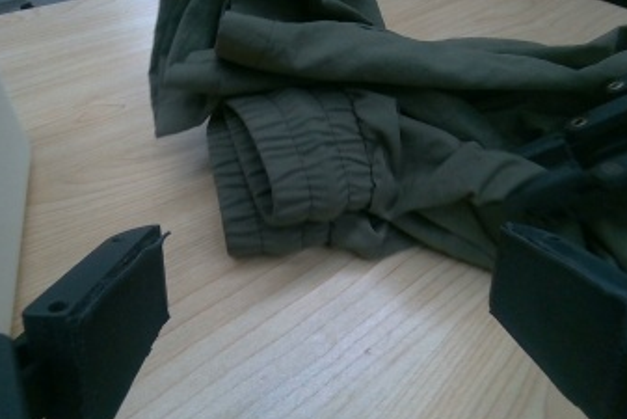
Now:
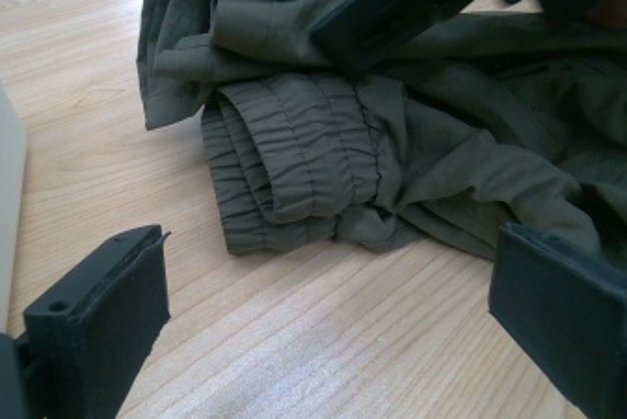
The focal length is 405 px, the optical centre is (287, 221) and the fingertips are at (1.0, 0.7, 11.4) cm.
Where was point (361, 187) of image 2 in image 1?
[356, 194]
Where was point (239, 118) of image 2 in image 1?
[243, 128]
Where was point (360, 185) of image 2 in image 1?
[355, 192]
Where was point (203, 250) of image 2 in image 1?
[202, 263]
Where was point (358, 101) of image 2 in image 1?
[354, 114]
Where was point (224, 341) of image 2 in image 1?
[220, 351]
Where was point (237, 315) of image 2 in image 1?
[234, 326]
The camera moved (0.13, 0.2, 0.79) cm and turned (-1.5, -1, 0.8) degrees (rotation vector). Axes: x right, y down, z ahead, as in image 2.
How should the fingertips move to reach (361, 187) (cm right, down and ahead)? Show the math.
Match in image 1: (356, 194)
Lens distortion: small
Corrected for the turn = (356, 194) rotated by (1.5, 1, -0.8) degrees = (363, 182)
Shift in y = 182 - 187 = -5 px, too small to triangulate
Depth by eye ~ 16.8 cm
Right of the camera = (x - centre x) * depth / focal length = (361 - 287) * 16.8 / 405 = 3.1 cm
Down from the camera = (y - centre y) * depth / focal length = (187 - 221) * 16.8 / 405 = -1.4 cm
Offset = (right, down, depth) - fingertips = (3.1, -1.4, 16.8) - (1.0, 0.7, 11.4) = (2.1, -2.1, 5.4) cm
Is that point where the fingertips would close? no
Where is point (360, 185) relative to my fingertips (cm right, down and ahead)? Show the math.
Match in image 1: (355, 192)
Lens distortion: small
Corrected for the turn = (355, 192) rotated by (1.5, 1, -0.8) degrees = (362, 180)
Shift in y = 180 - 185 = -5 px, too small to triangulate
Depth by eye ~ 16.8 cm
Right of the camera = (x - centre x) * depth / focal length = (360 - 287) * 16.8 / 405 = 3.0 cm
Down from the camera = (y - centre y) * depth / focal length = (185 - 221) * 16.8 / 405 = -1.5 cm
Offset = (right, down, depth) - fingertips = (3.0, -1.5, 16.8) - (1.0, 0.7, 11.4) = (2.0, -2.2, 5.4) cm
Is that point where the fingertips would close? no
